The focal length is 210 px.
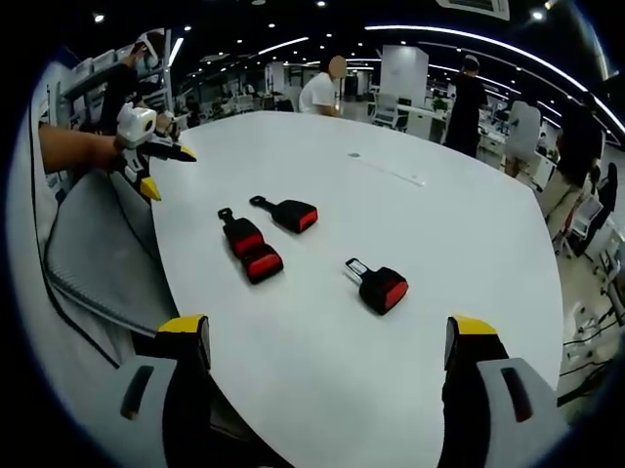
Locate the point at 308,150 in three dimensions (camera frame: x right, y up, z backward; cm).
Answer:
(-4.1, 32.3, -76.5)

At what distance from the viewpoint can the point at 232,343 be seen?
206 millimetres

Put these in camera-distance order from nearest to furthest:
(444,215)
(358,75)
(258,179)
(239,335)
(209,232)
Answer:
1. (239,335)
2. (209,232)
3. (444,215)
4. (258,179)
5. (358,75)

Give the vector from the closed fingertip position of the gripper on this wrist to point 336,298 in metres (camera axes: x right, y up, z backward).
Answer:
(0.020, -0.026, -0.140)

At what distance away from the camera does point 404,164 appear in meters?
0.707

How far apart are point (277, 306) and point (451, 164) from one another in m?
0.982

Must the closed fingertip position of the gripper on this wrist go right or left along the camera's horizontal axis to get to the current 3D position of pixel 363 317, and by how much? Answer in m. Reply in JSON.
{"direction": "right", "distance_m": 0.053}

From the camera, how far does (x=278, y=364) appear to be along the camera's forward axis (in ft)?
0.631

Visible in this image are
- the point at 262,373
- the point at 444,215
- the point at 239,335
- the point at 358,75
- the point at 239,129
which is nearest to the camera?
the point at 262,373

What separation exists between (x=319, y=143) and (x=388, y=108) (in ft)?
9.906

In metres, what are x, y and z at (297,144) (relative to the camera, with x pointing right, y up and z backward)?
(-0.091, 0.376, -0.824)

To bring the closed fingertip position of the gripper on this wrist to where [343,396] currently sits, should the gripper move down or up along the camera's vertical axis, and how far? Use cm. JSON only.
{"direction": "down", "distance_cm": 10.8}

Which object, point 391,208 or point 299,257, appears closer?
point 299,257

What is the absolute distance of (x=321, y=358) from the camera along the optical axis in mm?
201

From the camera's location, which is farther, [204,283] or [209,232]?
[209,232]

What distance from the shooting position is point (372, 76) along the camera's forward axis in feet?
15.244

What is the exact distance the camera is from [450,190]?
1.836 ft

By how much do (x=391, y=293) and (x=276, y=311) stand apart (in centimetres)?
14.5

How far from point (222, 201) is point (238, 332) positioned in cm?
33.9

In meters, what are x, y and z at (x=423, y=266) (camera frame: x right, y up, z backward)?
(0.174, -0.056, -0.311)

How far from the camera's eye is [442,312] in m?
0.241

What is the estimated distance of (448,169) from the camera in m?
0.731

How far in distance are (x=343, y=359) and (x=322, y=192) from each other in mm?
381

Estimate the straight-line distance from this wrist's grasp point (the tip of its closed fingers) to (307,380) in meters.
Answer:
0.110

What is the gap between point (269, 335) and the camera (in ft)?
0.720

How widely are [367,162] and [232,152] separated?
0.542 meters

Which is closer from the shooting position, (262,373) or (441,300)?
(262,373)
